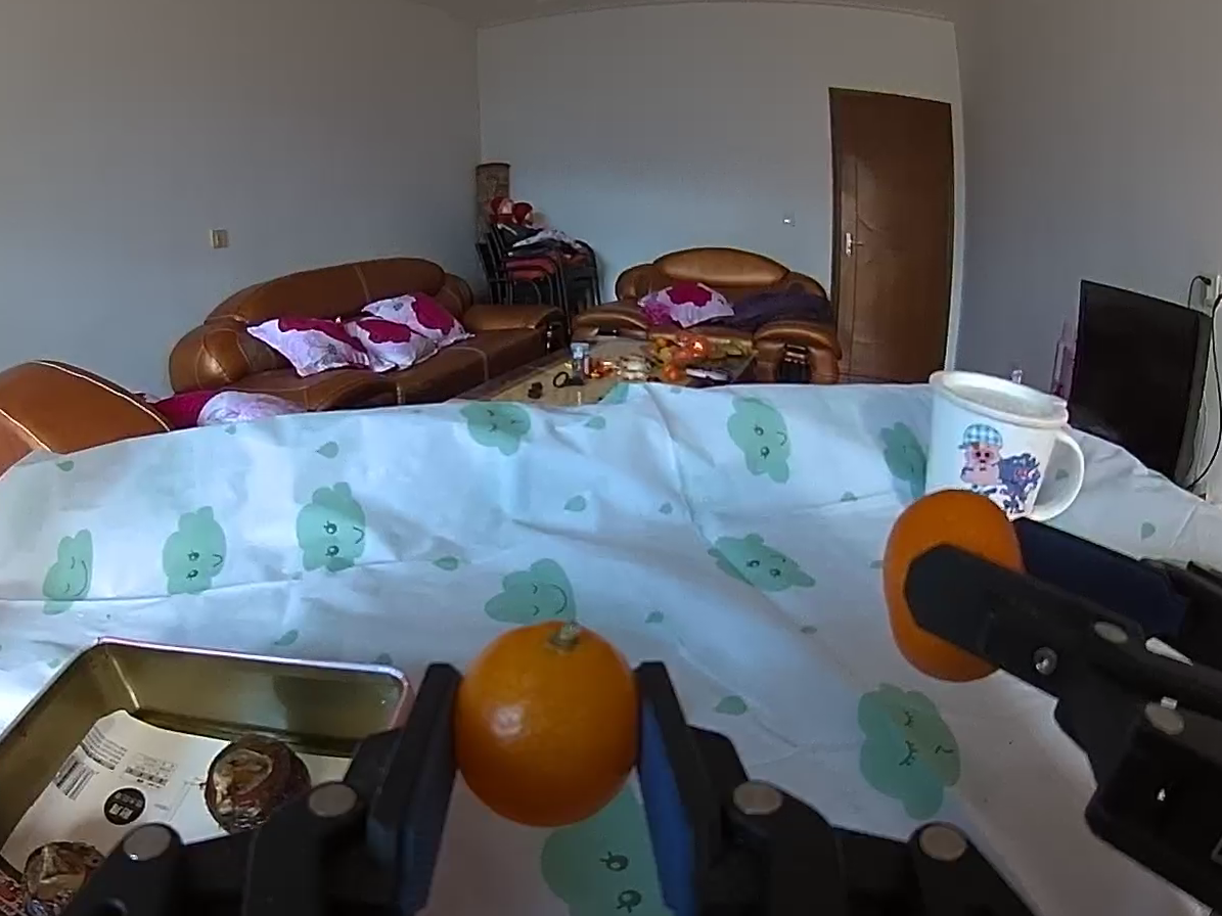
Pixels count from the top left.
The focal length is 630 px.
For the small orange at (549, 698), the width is 32mm.
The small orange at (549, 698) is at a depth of 100mm.
